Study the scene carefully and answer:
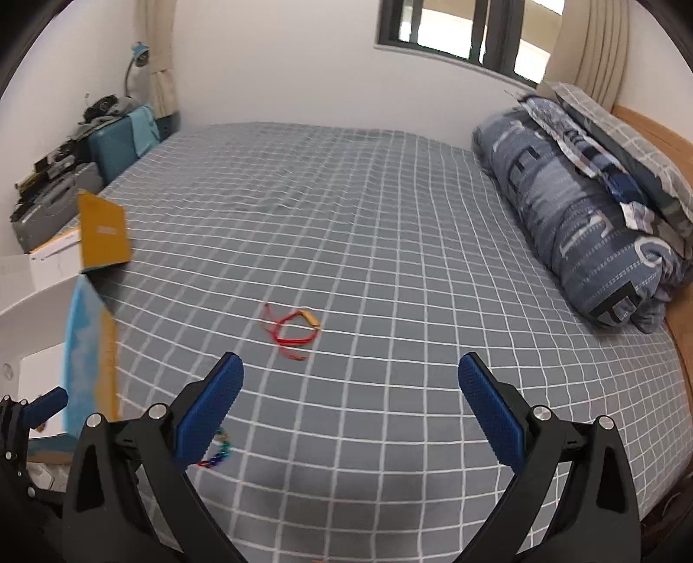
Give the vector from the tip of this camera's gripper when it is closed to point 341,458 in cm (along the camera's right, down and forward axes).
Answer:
(-1.6, 15.5, 11.5)

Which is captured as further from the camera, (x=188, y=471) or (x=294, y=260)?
(x=294, y=260)

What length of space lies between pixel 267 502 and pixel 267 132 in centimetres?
114.5

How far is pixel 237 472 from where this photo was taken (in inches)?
8.40

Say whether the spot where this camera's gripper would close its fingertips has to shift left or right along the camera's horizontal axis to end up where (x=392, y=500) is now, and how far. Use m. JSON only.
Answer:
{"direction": "right", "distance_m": 0.039}

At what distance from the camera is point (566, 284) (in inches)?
18.43

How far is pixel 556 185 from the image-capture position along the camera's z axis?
0.48m

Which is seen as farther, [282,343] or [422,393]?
[282,343]

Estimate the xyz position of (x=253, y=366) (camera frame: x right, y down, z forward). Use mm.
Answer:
(-129, 107, 312)

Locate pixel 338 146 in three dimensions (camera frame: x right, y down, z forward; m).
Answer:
(-0.058, -0.496, 0.887)

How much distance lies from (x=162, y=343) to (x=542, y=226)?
80.9cm

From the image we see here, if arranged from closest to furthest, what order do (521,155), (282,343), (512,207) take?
1. (282,343)
2. (521,155)
3. (512,207)

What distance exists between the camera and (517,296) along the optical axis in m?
0.46

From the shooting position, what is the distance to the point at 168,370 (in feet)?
0.92

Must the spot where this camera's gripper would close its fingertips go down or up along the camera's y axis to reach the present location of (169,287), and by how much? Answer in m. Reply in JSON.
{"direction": "up", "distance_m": 0.027}

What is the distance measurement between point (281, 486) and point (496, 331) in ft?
1.25

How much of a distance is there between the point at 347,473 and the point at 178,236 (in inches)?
22.03

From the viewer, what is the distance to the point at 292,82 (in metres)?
0.86

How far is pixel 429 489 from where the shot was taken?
220 millimetres

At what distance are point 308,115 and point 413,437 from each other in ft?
3.82

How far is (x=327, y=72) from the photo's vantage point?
2.714 ft

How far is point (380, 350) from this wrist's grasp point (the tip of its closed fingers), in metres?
0.23

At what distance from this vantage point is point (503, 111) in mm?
782

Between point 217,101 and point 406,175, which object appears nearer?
point 406,175

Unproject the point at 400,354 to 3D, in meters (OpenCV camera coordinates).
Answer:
(0.063, 0.098, 0.348)

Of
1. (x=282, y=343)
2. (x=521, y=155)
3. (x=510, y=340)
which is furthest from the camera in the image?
(x=521, y=155)

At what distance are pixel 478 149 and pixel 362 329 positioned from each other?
979 mm
